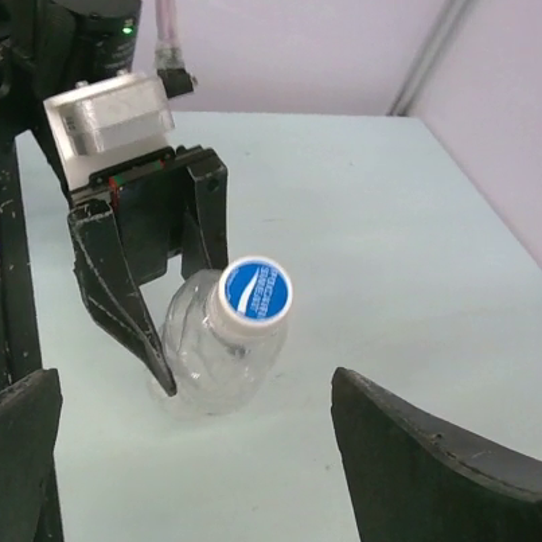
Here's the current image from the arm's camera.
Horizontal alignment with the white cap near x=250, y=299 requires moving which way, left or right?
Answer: right
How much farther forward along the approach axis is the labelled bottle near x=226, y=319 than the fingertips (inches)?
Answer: 1.7
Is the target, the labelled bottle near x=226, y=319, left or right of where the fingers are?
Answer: right
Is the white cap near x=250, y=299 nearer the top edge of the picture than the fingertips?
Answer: yes
